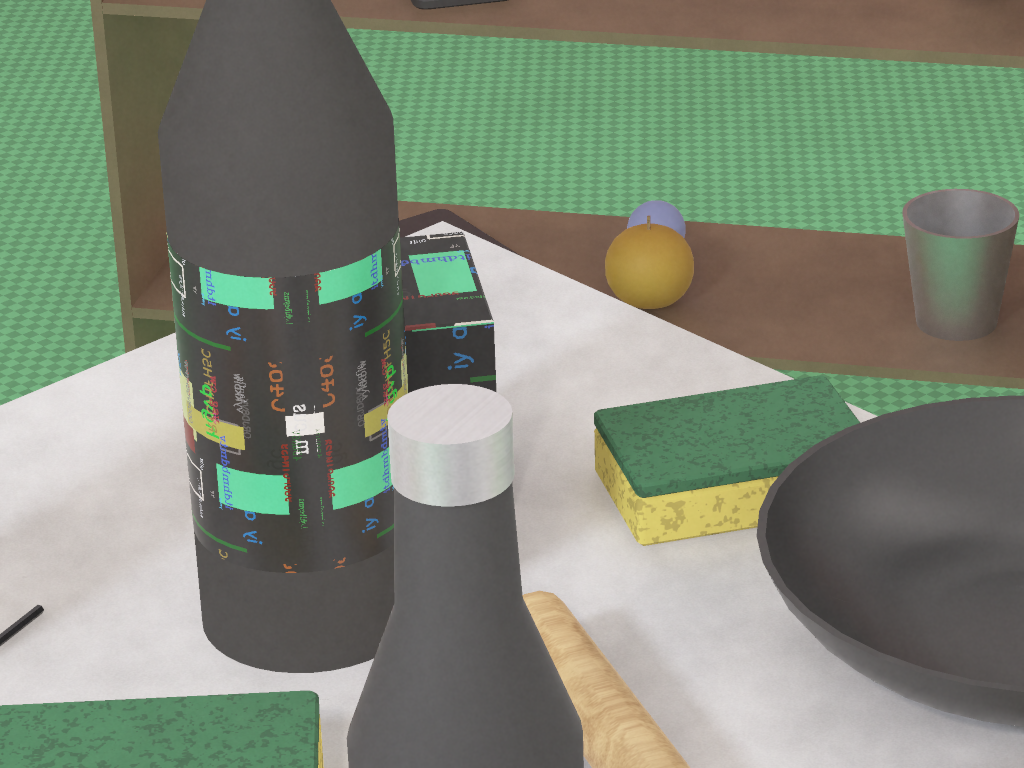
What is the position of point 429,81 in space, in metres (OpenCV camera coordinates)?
(-0.084, -0.308, 3.292)

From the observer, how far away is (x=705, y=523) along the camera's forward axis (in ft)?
3.820

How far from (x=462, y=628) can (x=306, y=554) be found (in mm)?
295

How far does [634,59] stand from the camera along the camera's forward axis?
130.93 inches

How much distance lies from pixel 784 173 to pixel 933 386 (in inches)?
17.34

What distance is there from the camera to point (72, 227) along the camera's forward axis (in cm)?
301.3

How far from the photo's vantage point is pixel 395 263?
3.465 ft

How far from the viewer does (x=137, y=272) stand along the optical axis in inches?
91.74

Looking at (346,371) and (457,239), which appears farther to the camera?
(457,239)

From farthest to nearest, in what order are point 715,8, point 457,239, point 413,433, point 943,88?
point 943,88, point 715,8, point 457,239, point 413,433

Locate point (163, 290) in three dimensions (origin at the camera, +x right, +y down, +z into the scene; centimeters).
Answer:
(-25.3, -6.8, 234.7)

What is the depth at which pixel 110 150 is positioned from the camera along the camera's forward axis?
7.435 feet

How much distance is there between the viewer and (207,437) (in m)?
1.068

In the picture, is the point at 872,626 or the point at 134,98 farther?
the point at 134,98

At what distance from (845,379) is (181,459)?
1.527 m

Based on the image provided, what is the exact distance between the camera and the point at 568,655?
3.467ft

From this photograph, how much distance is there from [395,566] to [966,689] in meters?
0.277

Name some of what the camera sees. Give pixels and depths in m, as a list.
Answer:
- sponge (709,454): 1.168 m
